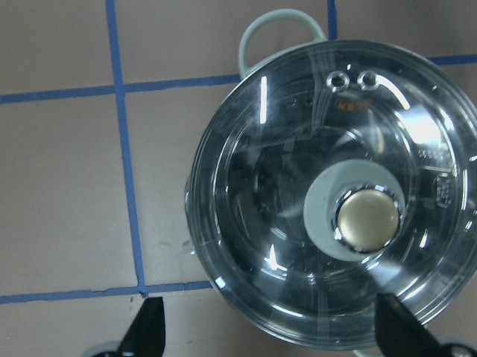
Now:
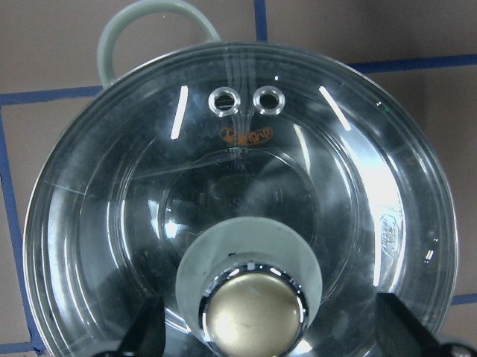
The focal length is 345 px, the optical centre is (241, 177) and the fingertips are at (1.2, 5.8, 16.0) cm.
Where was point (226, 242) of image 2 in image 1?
[339, 177]
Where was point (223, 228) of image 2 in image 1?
[336, 168]
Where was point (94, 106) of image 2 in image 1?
[244, 84]
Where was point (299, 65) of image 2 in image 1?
[390, 55]
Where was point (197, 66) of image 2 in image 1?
[323, 55]
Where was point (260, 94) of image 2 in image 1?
[363, 75]
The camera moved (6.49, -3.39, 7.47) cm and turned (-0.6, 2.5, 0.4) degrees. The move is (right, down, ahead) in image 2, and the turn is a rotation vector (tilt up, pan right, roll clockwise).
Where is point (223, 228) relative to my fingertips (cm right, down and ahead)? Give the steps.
Match in image 1: (336, 168)
Lens distortion: small
With the camera's turn undone = (336, 168) rotated by (0.6, -2.5, -0.4) degrees = (320, 164)
Disparity in x = 320 - 223 = 97 px
Pixels from centre = 320 - 241 = 79 px
Depth = (focal length * move right - pixels from centre * move ahead) / disparity = (345 * 6.49 - 79 * 7.47) / 97 = (2239.05 - 590.13) / 97 = 1648.92 / 97 = 17.0 cm
Right of the camera = (x - centre x) * depth / focal length = (223 - 241) * 17.0 / 345 = -0.9 cm
Down from the camera = (y - centre y) * depth / focal length = (228 - 177) * 17.0 / 345 = 2.5 cm
From the fingertips = (right, down, depth) - fingertips = (-0.9, 2.5, 17.0) - (1.2, 5.8, 16.0) = (-2.1, -3.3, 1.0) cm
Would the fingertips close on that exact spot? no
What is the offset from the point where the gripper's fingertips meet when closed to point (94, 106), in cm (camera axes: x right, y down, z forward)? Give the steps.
Match in image 1: (244, 84)
Lens distortion: small
With the camera's turn undone = (244, 84) rotated by (0.6, -2.5, -0.4) degrees = (228, 80)
Disparity in x = 228 - 94 = 134 px
Pixels from centre = 228 - 241 = -13 px
Depth = (focal length * move right - pixels from centre * move ahead) / disparity = (345 * 6.49 - (-13) * 7.47) / 134 = (2239.05 - (-97.11)) / 134 = 2336.16 / 134 = 17.4 cm
Right of the camera = (x - centre x) * depth / focal length = (94 - 241) * 17.4 / 345 = -7.4 cm
Down from the camera = (y - centre y) * depth / focal length = (106 - 177) * 17.4 / 345 = -3.6 cm
From the fingertips = (right, down, depth) - fingertips = (-7.4, -3.6, 17.4) - (1.2, 5.8, 16.0) = (-8.6, -9.4, 1.4) cm
Would the fingertips close on that exact spot? no
